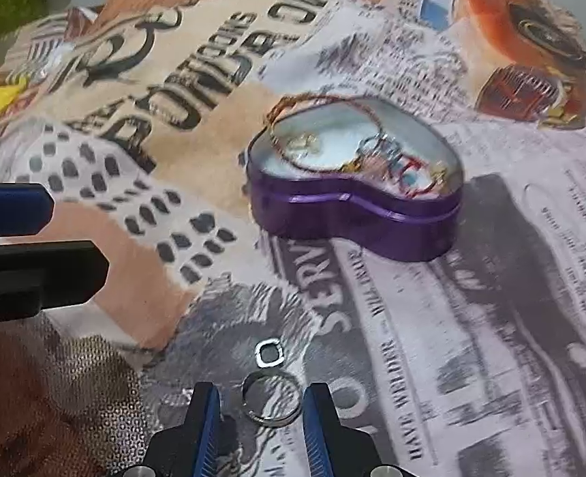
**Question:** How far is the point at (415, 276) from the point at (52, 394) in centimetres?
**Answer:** 14.8 cm

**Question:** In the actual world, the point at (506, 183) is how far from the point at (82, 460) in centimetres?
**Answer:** 24.6 cm

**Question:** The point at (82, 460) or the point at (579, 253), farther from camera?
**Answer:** The point at (579, 253)

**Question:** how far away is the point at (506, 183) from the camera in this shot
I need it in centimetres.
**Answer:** 22.4 cm

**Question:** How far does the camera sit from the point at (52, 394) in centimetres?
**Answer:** 11.5 cm

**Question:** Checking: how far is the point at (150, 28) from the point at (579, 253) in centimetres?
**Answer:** 35.0 cm

